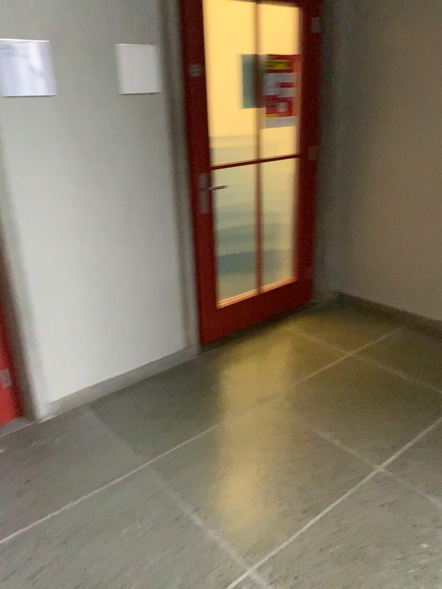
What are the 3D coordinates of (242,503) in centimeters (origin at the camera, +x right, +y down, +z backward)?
(8, 82, -187)

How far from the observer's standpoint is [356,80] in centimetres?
321

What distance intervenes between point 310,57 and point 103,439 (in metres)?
2.59

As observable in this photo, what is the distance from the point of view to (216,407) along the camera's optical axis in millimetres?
2488

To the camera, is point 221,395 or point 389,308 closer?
point 221,395

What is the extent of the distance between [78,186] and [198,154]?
28.5 inches

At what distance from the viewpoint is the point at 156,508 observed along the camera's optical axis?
186cm

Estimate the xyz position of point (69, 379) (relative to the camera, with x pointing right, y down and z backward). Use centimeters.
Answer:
(-77, 47, -251)

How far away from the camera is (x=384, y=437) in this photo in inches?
87.0

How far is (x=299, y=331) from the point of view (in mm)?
3287

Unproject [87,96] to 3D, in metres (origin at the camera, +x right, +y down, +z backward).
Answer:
(-0.60, -0.87, -2.21)

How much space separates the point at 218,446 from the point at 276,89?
2.12 m

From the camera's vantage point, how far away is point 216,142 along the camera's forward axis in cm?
283

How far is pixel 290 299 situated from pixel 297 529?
200 cm

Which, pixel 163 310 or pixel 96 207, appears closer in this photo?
pixel 96 207

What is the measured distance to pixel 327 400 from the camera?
251 cm

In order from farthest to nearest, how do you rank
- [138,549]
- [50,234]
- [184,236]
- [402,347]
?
[402,347] > [184,236] > [50,234] > [138,549]

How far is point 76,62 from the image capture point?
7.04 ft

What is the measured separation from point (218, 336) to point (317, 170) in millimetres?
1359

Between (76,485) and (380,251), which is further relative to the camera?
(380,251)

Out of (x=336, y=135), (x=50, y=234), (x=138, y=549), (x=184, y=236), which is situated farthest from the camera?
(x=336, y=135)

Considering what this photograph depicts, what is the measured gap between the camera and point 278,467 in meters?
2.05

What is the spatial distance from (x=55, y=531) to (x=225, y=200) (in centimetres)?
196
